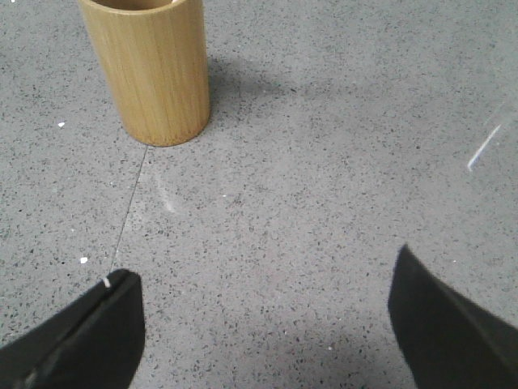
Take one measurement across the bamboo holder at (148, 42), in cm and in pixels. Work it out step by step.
Actual span ≈ 7.4 cm
Edge pixels: (105, 74), (206, 66)
Span in pixels = √((206 - 105)² + (74 - 66)²) = 101 px
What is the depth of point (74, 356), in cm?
7.8
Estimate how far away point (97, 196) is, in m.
0.319
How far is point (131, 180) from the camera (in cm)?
32.8
